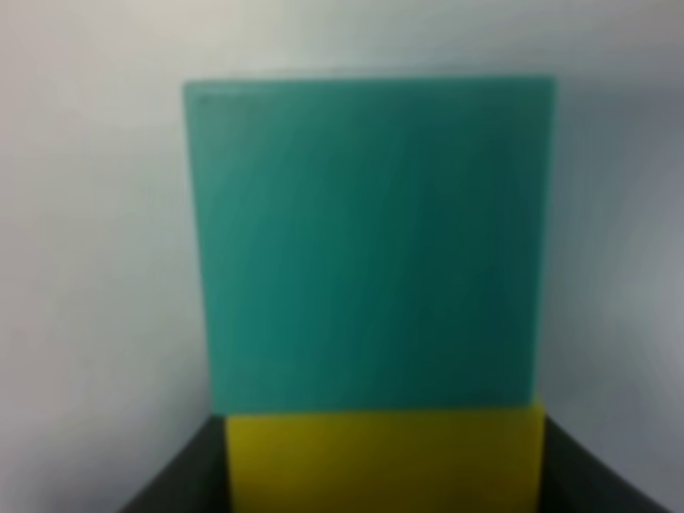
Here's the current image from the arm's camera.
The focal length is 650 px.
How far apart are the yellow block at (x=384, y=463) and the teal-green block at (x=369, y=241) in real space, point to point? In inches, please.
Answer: About 1.4 inches apart.
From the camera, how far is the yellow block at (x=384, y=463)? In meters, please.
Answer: Maybe 0.101 meters.
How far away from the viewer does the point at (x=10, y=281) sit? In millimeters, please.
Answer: Around 133 millimeters.
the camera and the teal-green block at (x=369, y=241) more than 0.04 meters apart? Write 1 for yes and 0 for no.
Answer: 1
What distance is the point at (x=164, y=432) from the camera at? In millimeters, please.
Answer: I'd estimate 108 millimeters.
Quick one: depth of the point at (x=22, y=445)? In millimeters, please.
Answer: Depth: 143 millimeters.
